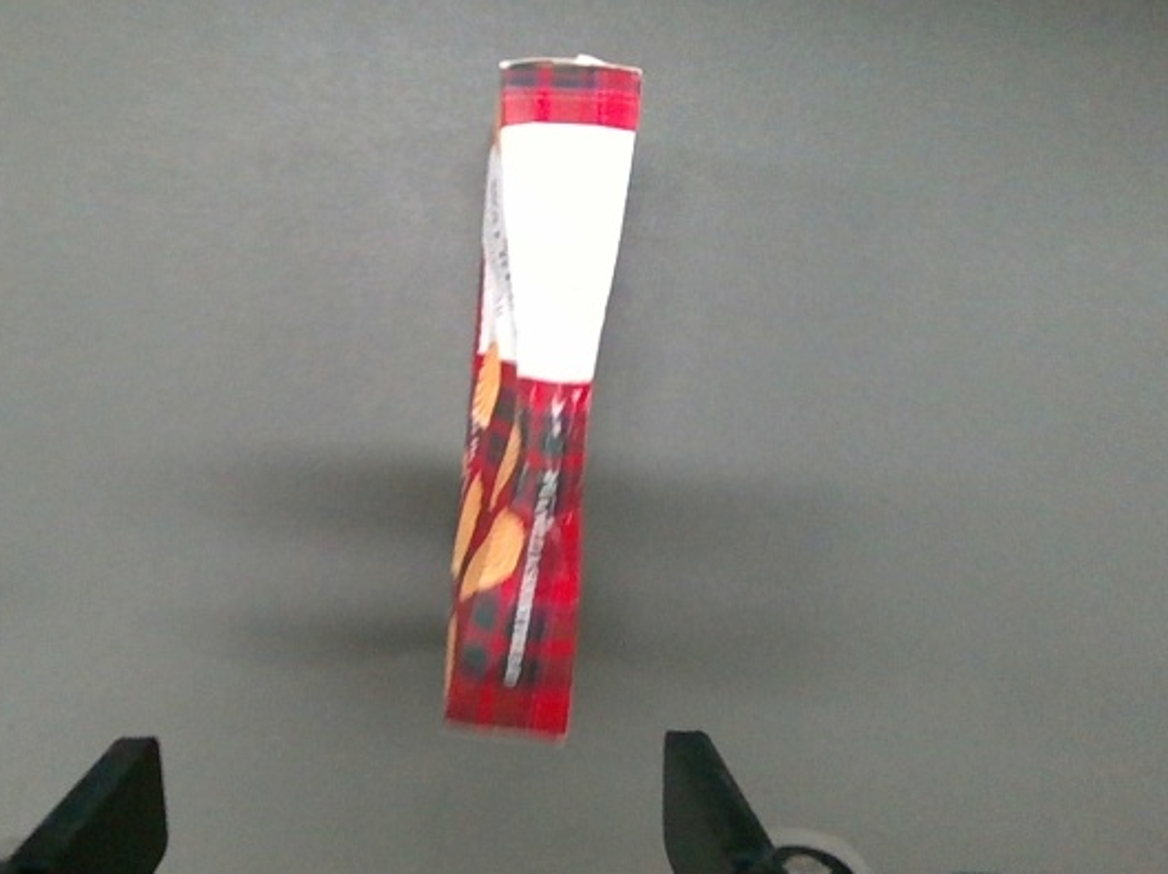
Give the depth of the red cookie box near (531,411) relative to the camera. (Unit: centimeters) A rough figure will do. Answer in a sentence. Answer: The red cookie box near (531,411) is at a depth of 27 cm.
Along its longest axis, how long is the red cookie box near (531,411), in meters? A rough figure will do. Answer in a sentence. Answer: The object referred to as the red cookie box near (531,411) is roughly 0.21 m long.
